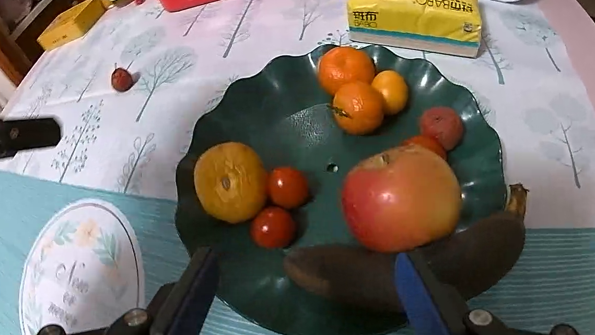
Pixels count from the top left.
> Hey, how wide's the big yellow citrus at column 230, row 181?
4.9 centimetres
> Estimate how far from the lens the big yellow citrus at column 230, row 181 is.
19.9 centimetres
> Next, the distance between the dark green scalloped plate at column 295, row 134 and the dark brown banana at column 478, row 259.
17.2 centimetres
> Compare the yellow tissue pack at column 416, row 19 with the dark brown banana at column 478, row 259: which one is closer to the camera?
The dark brown banana
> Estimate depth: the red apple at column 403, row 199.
15.5 centimetres
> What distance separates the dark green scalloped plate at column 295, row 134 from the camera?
26.2 centimetres
